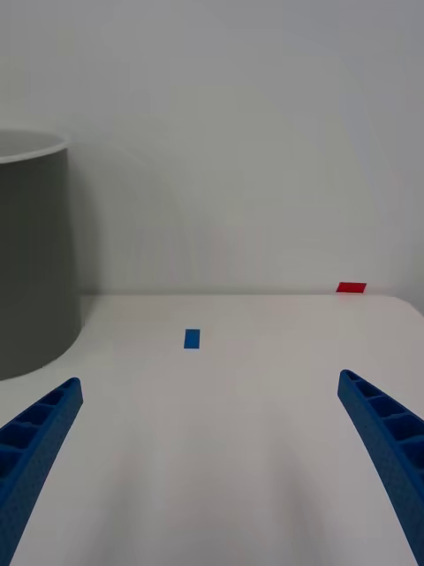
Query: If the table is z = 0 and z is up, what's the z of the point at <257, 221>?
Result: 11.6 cm.
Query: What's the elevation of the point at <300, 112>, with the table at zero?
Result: 25.5 cm.
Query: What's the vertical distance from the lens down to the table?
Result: 28.6 cm.
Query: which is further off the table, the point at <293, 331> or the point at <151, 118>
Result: The point at <151, 118>.
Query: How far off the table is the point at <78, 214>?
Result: 12.2 cm.
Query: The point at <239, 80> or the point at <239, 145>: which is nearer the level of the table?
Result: The point at <239, 145>.
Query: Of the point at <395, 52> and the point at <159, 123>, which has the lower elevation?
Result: The point at <159, 123>.
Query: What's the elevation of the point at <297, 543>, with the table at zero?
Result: 0.0 cm.
